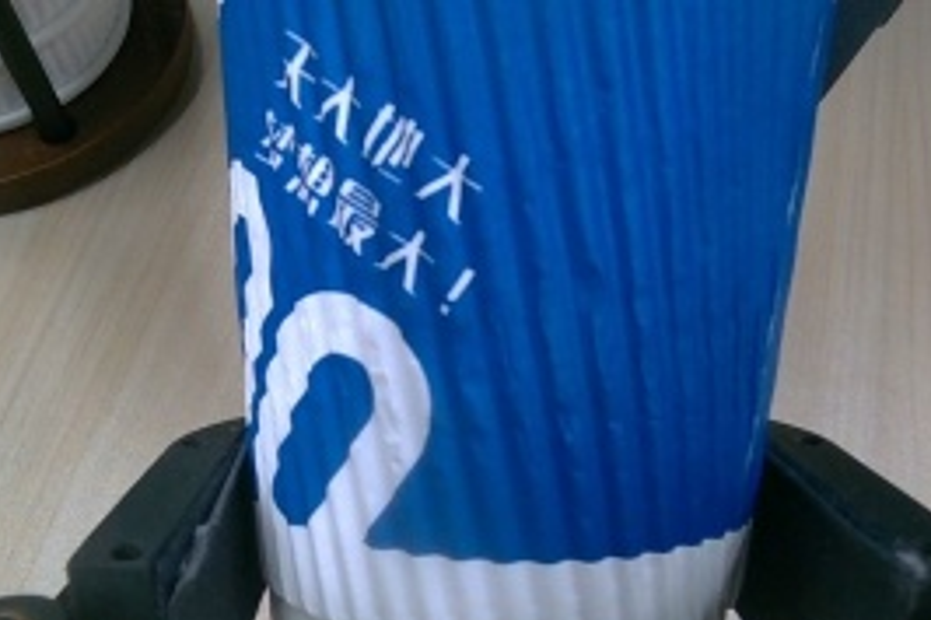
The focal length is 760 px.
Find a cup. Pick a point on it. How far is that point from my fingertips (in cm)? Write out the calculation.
Where the fingertips would meet: at (489, 463), depth: about 11.2 cm
Cup: at (519, 166), depth: about 5.3 cm
Forward = object depth - fingertip depth = 5.3 - 11.2 = -5.9 cm
Right of the fingertips: about -0.3 cm
Down from the fingertips: about -2.4 cm
Distance = sqrt(forward^2 + right^2 + down^2) = sqrt((-5.9)^2 + (-0.3)^2 + (-2.4)^2) = 6.4 cm
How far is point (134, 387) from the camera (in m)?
0.160
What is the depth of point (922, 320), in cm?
18.9
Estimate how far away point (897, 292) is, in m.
0.192
